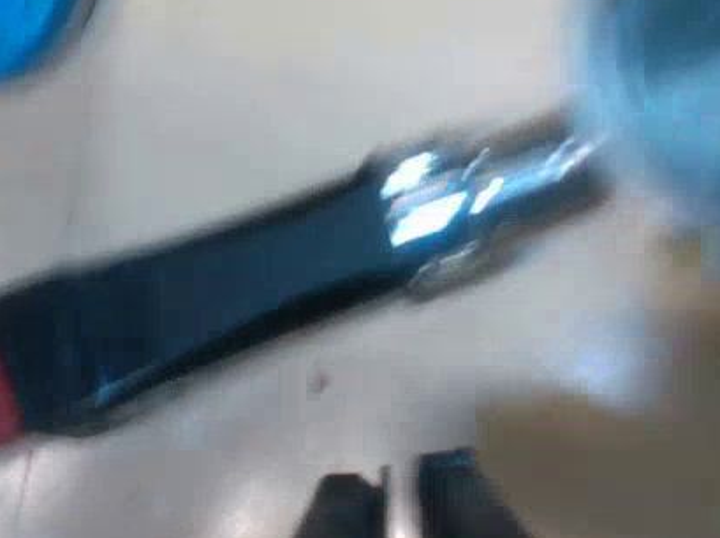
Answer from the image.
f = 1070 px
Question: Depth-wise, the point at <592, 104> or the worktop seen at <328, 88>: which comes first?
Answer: point at <592, 104>

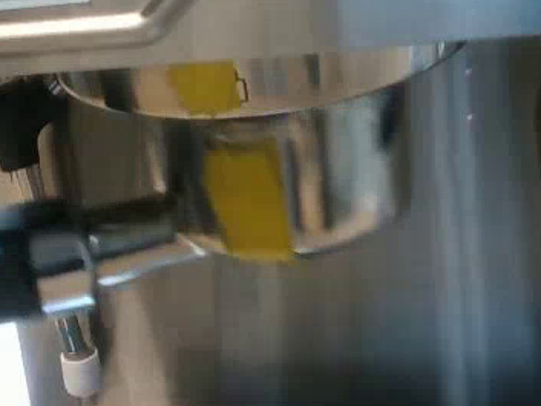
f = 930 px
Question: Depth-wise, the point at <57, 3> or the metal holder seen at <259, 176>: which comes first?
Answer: point at <57, 3>

